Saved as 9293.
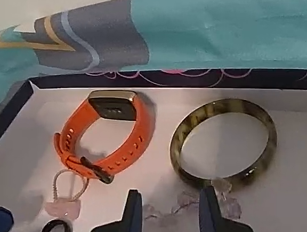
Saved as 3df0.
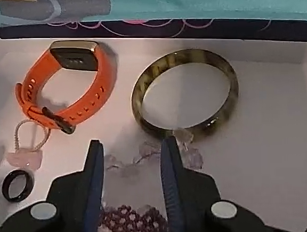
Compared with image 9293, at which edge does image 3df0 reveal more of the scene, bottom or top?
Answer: bottom
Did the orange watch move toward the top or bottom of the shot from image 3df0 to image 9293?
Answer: bottom
